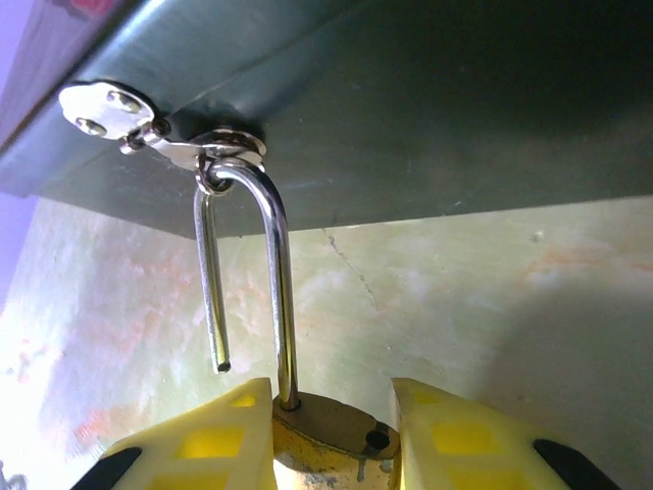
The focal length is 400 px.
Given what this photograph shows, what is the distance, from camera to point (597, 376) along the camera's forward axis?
0.076 meters

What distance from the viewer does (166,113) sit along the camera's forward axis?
0.239 feet

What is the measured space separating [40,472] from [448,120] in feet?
1.123

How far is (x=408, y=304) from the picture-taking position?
4.27 inches

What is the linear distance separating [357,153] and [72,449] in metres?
0.269

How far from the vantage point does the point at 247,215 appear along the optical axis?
0.142 metres

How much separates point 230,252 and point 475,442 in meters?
0.129

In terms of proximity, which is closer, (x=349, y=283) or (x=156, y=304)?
(x=349, y=283)

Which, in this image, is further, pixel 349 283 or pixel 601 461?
pixel 349 283

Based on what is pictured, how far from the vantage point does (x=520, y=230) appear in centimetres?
9.3

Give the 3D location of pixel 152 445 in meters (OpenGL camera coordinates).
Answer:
(-0.029, -0.033, -0.065)

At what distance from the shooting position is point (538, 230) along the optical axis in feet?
0.297

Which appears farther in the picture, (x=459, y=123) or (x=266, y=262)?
(x=266, y=262)

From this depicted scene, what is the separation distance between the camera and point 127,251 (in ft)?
0.848

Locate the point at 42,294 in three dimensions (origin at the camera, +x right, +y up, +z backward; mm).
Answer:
(-279, -48, -383)

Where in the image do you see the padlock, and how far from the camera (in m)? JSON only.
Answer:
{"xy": [323, 438], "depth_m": 0.079}

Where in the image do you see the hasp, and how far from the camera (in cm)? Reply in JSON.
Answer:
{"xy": [204, 143], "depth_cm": 7.6}

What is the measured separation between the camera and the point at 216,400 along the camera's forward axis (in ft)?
0.266

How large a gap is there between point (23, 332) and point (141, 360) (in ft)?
0.918
